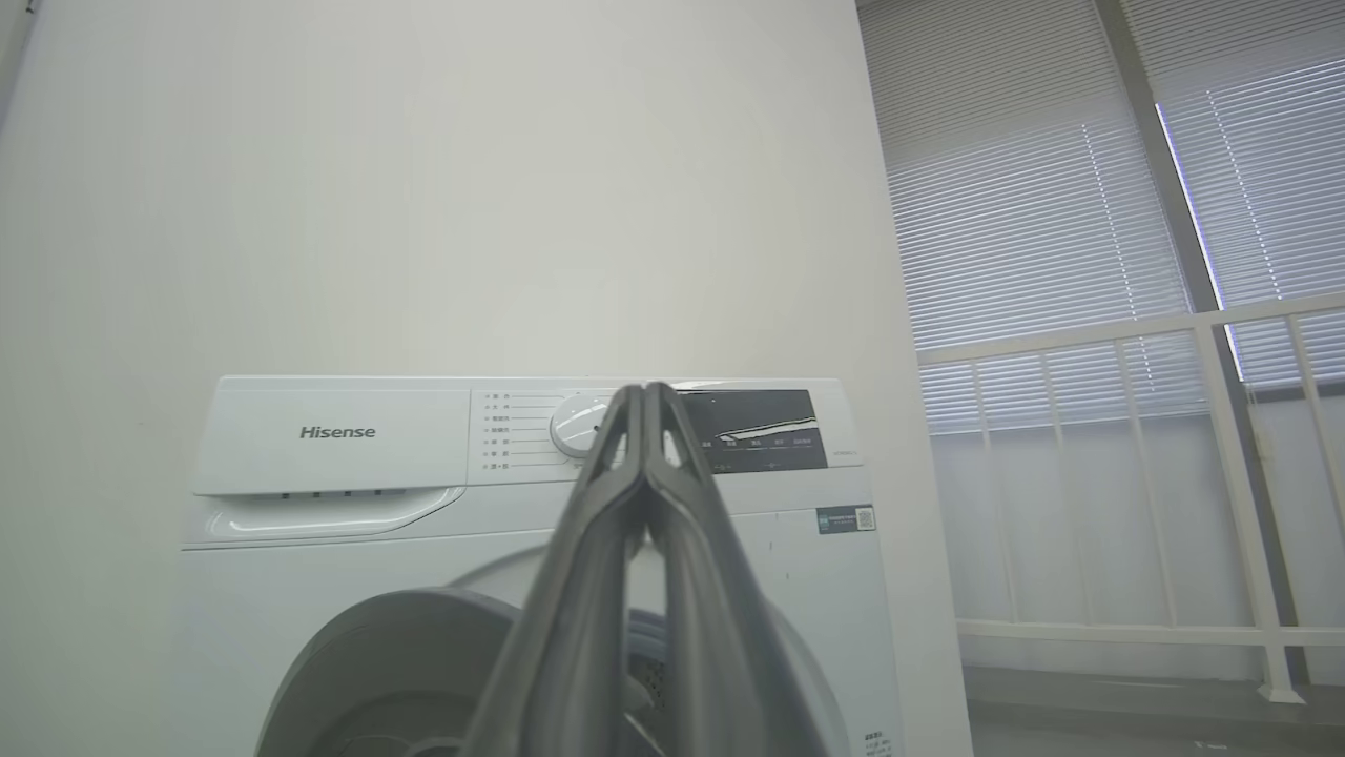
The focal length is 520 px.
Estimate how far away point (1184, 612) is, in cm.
140.7
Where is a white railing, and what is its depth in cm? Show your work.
Location: (1198, 324)
Endpoints: (1131, 321), (1174, 643)
Span in the image = sqrt((1174 - 1131)^2 + (643 - 321)^2) = 325 px
Actual span ≈ 94.4 cm
Depth = focal length * actual span / span in the image = 520 * 94.4 / 325 = 151.0 cm
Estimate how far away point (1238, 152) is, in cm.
141.6
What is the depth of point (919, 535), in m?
1.245
